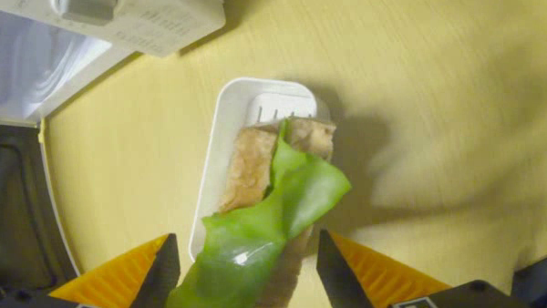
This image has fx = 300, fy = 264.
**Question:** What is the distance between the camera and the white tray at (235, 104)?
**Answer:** 22.0 cm

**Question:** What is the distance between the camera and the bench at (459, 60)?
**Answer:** 17.6 cm

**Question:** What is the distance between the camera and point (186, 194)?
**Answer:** 27.3 cm

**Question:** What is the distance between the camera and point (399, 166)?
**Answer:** 20.1 cm

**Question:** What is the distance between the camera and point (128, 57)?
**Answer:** 30.3 cm

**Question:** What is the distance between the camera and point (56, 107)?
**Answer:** 34.9 cm

